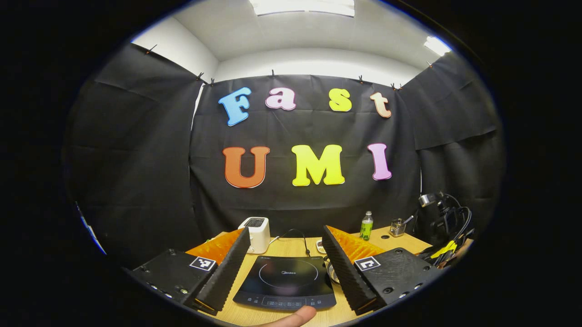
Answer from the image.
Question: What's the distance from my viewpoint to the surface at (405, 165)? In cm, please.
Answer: Approximately 84.4 cm.

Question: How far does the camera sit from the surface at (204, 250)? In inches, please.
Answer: It's roughly 3.1 in from the lens.

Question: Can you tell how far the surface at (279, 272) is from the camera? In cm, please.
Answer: Its depth is about 36.3 cm.

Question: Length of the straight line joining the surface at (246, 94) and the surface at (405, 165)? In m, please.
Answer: Best guess: 1.325 m.

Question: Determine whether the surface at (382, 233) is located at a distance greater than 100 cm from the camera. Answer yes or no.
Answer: no

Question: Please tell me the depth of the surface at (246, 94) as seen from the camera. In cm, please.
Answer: 91.1 cm from the camera.

